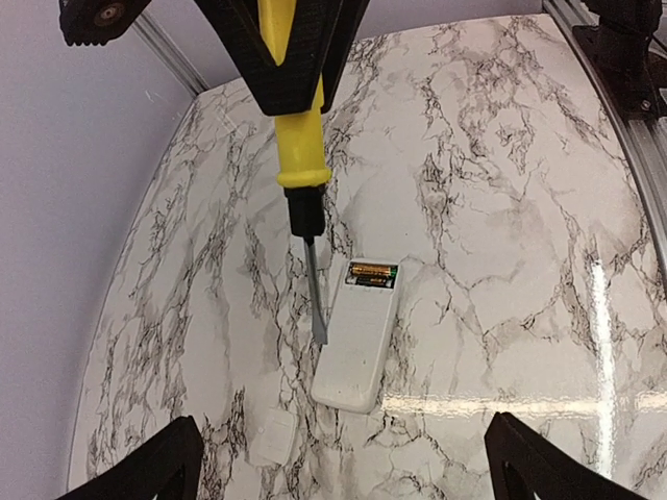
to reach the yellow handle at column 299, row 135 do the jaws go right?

No.

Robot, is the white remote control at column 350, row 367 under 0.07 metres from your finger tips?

No.

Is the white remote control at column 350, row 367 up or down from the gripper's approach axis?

Down.

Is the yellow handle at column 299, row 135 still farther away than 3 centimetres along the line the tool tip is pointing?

Yes.

